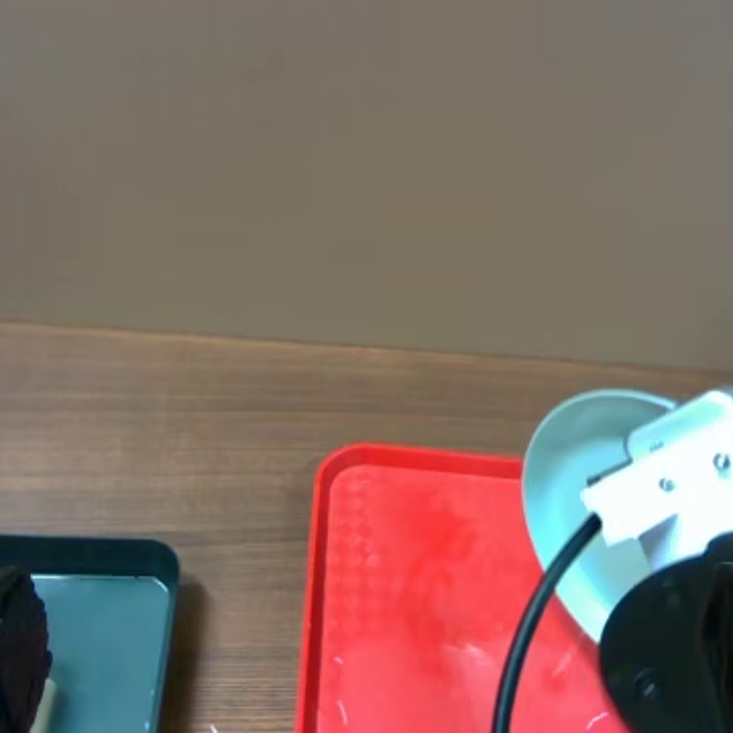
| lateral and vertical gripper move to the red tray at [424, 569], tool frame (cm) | 3.9 to the right, then 29.4 down |
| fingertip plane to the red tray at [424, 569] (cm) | 32.2 |
